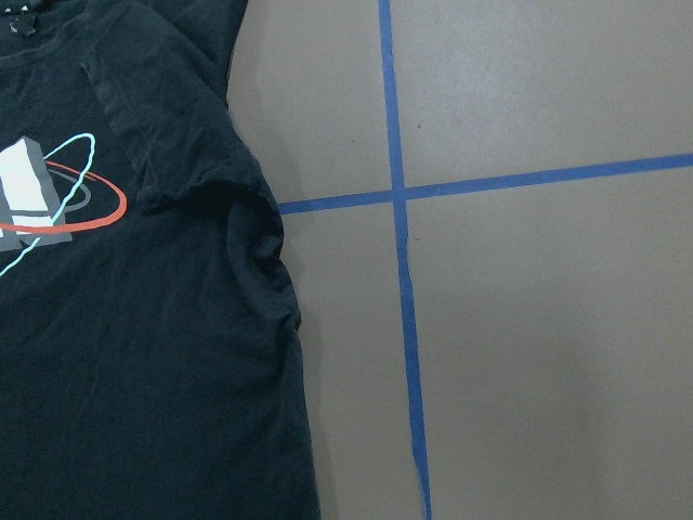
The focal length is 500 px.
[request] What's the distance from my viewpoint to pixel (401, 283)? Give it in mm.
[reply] About 373 mm
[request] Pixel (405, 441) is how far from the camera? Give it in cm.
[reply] About 34.5 cm
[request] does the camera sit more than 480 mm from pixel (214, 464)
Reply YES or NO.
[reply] NO
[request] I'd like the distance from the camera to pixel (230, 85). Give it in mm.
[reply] About 450 mm
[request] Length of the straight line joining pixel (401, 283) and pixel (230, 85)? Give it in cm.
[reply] About 24.0 cm
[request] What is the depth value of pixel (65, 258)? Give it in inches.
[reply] About 16.8 in
